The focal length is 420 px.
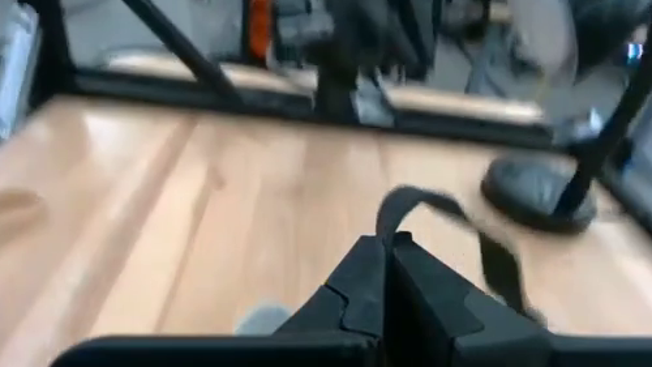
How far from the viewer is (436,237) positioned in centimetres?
40.9

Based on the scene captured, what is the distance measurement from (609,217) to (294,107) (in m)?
0.410

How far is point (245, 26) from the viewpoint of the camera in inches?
89.11

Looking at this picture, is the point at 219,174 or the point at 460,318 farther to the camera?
the point at 219,174

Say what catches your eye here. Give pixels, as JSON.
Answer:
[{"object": "black band", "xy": [390, 212]}]

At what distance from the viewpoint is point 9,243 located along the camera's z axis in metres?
0.340

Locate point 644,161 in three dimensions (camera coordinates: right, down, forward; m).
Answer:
(1.911, -0.133, 2.437)

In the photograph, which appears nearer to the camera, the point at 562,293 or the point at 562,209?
the point at 562,293

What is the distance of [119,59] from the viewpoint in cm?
62.5

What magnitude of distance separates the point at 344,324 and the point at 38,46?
22.93 inches

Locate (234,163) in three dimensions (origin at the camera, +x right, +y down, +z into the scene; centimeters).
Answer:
(-10.1, -2.2, 47.2)

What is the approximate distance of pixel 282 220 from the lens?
0.407 m

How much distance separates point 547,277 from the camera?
0.388m

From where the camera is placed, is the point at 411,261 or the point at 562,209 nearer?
the point at 411,261

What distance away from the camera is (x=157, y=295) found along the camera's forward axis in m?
0.319

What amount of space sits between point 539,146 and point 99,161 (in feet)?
1.824

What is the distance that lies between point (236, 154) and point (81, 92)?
0.758 feet

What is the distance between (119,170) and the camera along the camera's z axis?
43.5cm
